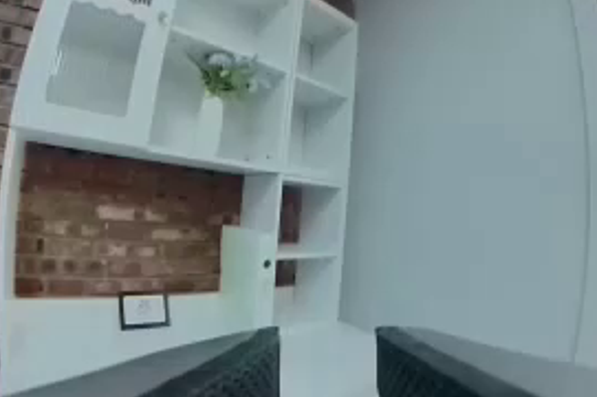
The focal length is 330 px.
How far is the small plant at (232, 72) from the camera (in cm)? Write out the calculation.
Real size: about 16.6 cm
Edge pixels: (203, 82), (257, 64)
Size in the image = sqrt((257 - 203)^2 + (82 - 64)^2) = 57 px
Distance from the camera = focal length * real size / size in the image = 330 * 16.6 / 57 = 96.1 cm
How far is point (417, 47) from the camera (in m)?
1.481
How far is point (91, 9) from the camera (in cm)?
64.3
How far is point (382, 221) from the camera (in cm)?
148.5
